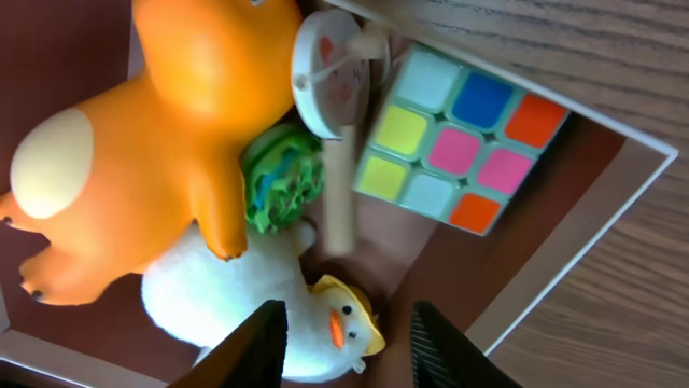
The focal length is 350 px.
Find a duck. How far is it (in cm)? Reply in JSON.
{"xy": [205, 292], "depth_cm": 15.5}
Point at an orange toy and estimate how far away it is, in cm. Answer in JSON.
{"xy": [125, 165], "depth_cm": 11.8}
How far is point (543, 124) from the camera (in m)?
0.103
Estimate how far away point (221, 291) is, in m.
0.155
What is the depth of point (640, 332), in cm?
22.2
